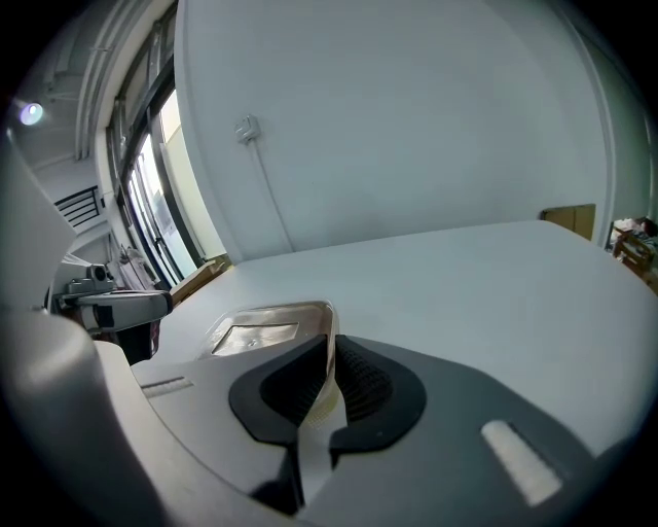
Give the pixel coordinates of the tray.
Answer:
(261, 330)

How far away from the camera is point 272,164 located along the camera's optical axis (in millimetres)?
486

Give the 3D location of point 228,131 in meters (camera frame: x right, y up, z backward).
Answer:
(-0.405, 0.512, -0.442)

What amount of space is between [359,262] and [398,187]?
0.29m

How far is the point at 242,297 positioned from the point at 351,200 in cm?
44.6

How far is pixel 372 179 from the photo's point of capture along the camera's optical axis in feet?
1.47

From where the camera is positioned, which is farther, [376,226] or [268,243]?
[268,243]

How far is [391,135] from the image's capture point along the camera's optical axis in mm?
371

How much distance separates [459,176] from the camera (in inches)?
14.61

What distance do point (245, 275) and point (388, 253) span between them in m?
0.49

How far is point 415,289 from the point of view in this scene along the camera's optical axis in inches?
9.06

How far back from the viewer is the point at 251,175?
519mm

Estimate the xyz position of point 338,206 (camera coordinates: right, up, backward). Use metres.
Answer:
(0.027, 0.183, -0.511)

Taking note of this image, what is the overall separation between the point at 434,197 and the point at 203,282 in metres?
0.97

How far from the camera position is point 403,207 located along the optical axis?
18.22 inches

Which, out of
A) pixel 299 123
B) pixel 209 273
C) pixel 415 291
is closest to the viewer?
pixel 415 291

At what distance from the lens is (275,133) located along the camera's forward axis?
43.1 cm

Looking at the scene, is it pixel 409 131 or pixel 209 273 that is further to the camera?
pixel 209 273
